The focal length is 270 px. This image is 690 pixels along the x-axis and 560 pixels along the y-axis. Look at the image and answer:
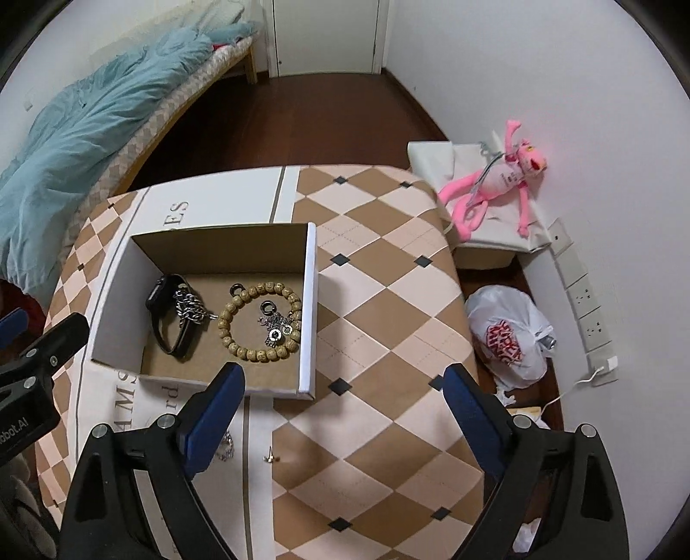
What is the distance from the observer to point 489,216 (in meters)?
0.65

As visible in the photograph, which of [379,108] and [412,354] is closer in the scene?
[412,354]

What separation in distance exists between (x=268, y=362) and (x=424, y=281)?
16.2cm

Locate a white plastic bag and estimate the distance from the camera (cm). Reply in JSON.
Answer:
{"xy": [509, 331], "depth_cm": 50.9}

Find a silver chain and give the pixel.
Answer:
[190,307]

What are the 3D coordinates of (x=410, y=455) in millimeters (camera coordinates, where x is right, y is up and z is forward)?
(54, -130, 179)

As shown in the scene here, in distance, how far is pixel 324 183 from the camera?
1.017ft

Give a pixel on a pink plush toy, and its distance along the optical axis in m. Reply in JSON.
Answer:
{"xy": [495, 181], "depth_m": 0.607}

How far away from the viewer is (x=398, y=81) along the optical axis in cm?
144.3

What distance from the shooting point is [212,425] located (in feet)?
0.24

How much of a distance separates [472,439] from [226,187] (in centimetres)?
36.1

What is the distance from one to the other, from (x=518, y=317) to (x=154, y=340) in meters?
0.71

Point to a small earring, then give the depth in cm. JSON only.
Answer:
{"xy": [270, 456], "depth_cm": 17.4}

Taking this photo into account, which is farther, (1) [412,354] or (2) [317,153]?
(2) [317,153]

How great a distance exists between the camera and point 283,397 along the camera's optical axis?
0.20 m

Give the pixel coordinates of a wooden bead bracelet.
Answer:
(242, 340)

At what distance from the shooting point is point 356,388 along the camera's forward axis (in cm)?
20.4

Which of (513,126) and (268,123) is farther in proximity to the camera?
(268,123)

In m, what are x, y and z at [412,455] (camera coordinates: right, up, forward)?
(0.056, -0.130, 0.178)

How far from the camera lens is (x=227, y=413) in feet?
0.28

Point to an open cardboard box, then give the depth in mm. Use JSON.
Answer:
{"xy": [308, 301], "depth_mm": 160}

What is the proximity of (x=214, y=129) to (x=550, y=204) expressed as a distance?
1.62 m

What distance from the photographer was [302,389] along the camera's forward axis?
13.6 cm
